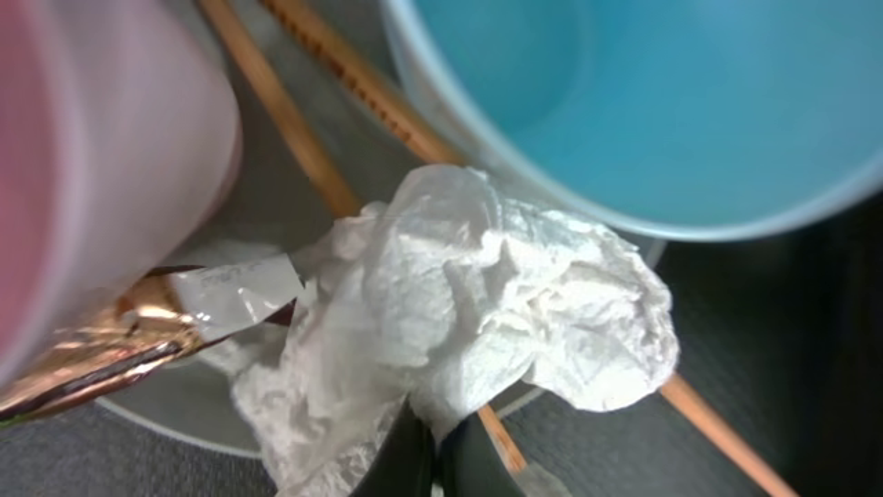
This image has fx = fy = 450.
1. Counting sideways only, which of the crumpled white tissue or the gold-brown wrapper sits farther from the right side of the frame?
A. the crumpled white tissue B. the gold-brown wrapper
B.
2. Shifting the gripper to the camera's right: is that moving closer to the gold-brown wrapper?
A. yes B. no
B.
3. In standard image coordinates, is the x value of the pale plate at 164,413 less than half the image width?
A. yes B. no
A.
